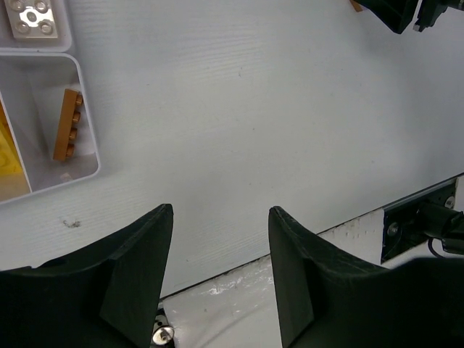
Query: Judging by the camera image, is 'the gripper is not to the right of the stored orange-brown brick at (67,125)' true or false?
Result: false
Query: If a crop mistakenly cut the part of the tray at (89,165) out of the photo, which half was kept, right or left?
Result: right
